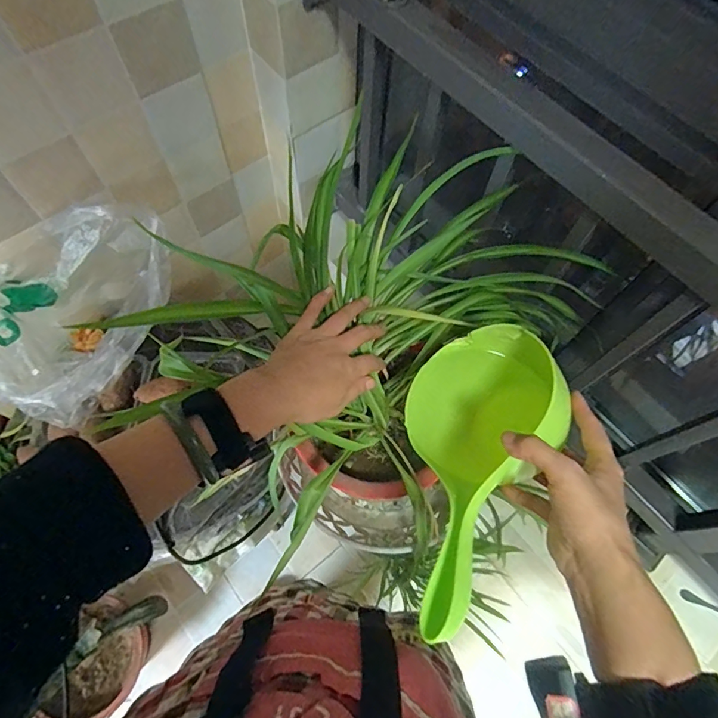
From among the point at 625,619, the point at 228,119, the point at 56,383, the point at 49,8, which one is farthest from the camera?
the point at 228,119

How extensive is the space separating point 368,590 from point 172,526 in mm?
367

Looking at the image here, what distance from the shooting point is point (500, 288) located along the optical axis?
569 mm

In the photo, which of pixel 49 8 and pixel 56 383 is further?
pixel 56 383

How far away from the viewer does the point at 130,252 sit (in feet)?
2.532

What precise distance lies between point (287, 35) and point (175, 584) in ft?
4.312

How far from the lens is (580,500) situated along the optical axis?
1.067 ft

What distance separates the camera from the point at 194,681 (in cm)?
39.0

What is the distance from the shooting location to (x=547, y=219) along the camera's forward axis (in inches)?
29.30

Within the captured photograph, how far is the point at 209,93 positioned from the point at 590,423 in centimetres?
71.5

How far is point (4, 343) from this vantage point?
70.3 cm

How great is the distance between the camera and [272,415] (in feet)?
1.243

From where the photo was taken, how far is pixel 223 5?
633mm

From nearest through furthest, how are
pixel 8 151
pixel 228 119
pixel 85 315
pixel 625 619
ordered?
pixel 625 619 → pixel 8 151 → pixel 228 119 → pixel 85 315

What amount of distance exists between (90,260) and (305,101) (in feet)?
1.409

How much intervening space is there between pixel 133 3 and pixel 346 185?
1.412ft

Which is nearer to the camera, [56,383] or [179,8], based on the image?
[179,8]

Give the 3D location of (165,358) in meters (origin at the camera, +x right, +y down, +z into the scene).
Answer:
(-0.186, 0.000, 0.444)

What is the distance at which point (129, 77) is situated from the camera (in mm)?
622

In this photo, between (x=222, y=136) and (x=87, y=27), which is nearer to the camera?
(x=87, y=27)

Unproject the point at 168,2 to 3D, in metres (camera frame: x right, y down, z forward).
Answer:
(-0.242, -0.452, 0.587)

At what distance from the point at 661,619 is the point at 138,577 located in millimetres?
1304

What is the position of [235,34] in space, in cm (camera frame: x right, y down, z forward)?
(-18.0, -47.4, 67.7)
